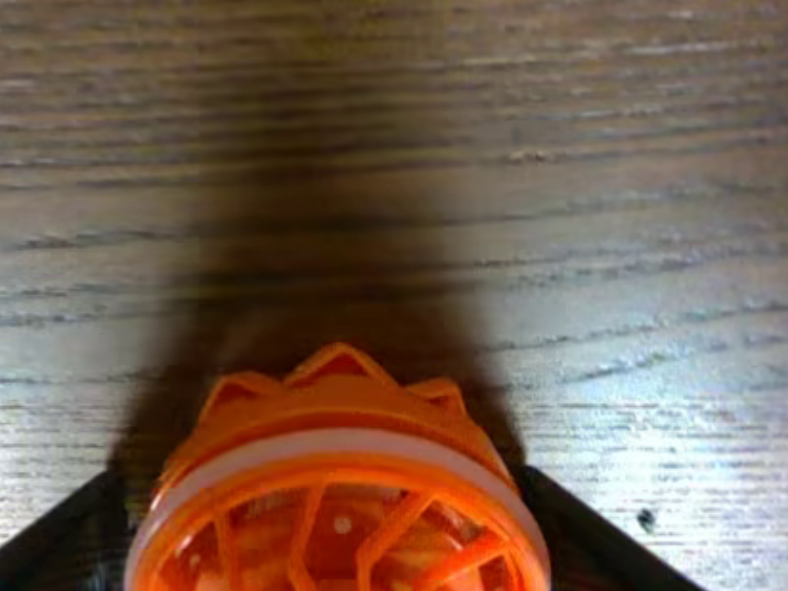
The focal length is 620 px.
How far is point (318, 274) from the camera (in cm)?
8.3
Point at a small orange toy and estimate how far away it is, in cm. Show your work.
Location: (341, 517)
Endpoints: (161, 484), (513, 484)
Apparent span = 513 − 161 = 352 px
Actual span ≈ 4.3 cm
Distance = focal length × actual span / apparent span = 620 × 4.3 / 352 = 7.6 cm
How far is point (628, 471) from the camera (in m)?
0.10
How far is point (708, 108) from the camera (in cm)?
7.5
